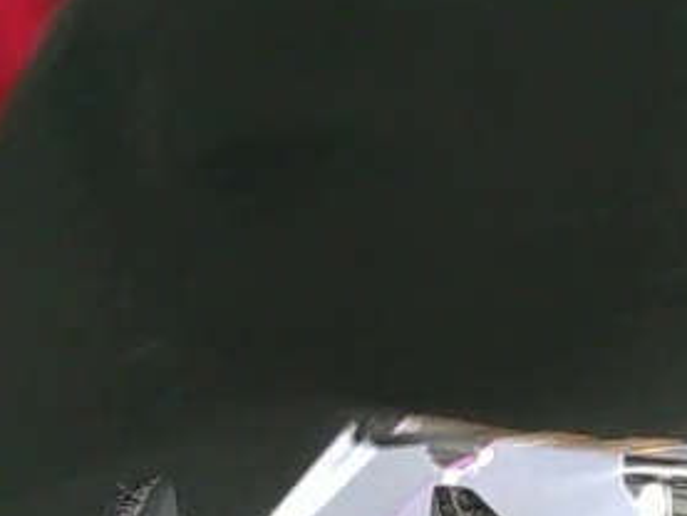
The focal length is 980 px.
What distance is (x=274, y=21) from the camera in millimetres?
106

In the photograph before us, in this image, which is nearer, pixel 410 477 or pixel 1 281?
pixel 1 281

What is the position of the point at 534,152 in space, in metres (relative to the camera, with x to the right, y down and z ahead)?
(0.021, -0.011, 0.108)

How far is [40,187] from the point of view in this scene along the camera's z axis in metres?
0.123

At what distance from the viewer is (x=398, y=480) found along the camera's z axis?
549 millimetres

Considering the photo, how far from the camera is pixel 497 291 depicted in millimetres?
123

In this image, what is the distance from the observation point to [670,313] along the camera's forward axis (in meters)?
0.118

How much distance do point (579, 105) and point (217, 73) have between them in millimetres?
39

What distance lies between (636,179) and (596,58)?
0.58 inches

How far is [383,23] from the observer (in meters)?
0.103

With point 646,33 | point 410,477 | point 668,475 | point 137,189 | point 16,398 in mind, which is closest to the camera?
point 646,33

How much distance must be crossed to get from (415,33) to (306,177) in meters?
0.024

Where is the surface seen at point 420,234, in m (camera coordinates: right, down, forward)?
(0.009, -0.003, 0.120)

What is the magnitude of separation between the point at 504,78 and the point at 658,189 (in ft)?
0.068

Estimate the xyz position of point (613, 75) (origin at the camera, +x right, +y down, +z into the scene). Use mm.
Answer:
(27, -18, 101)

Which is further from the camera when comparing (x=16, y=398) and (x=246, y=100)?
(x=16, y=398)

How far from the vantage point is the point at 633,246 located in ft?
0.370

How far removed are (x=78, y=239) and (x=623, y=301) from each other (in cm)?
7.0

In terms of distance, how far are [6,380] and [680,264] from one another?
103 millimetres

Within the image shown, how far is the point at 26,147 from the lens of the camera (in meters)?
0.118

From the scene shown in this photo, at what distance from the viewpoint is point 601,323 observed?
4.78 inches

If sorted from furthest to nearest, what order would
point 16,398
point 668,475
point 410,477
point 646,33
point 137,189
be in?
1. point 668,475
2. point 410,477
3. point 16,398
4. point 137,189
5. point 646,33
